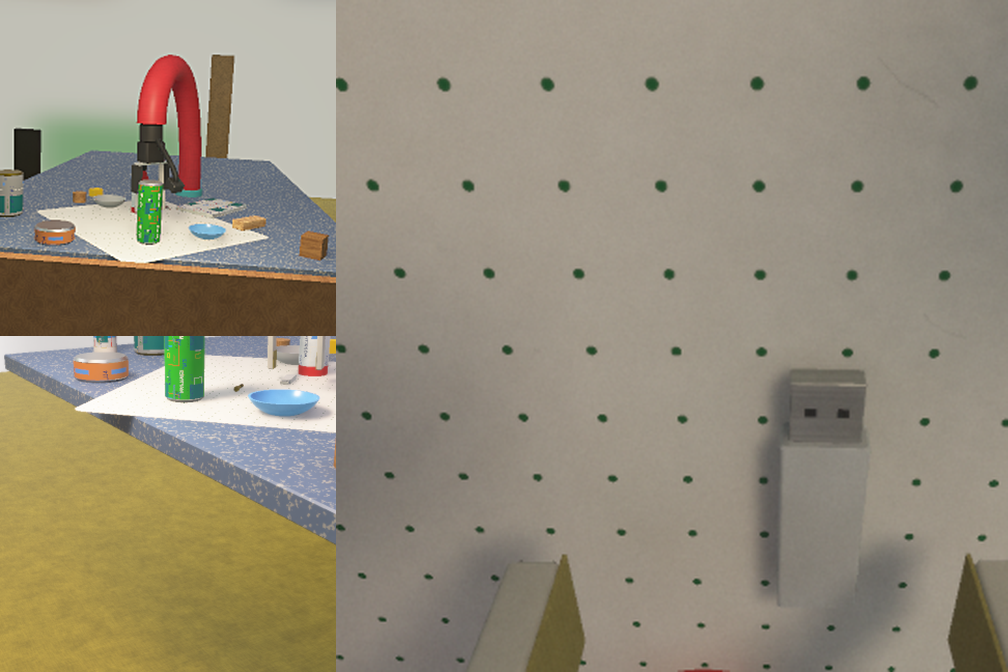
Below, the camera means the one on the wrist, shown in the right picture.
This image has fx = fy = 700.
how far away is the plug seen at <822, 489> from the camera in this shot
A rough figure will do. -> In this image, the depth of the plug seen at <822, 489> is roughly 5 inches.
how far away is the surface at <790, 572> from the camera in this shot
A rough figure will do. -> In this image, the depth of the surface at <790, 572> is roughly 5 inches.
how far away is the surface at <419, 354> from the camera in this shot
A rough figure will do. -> In this image, the depth of the surface at <419, 354> is roughly 5 inches.
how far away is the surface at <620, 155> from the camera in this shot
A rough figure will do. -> In this image, the depth of the surface at <620, 155> is roughly 4 inches.
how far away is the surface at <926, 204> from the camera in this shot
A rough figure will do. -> In this image, the depth of the surface at <926, 204> is roughly 4 inches.
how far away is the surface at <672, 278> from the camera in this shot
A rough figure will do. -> In this image, the depth of the surface at <672, 278> is roughly 4 inches.
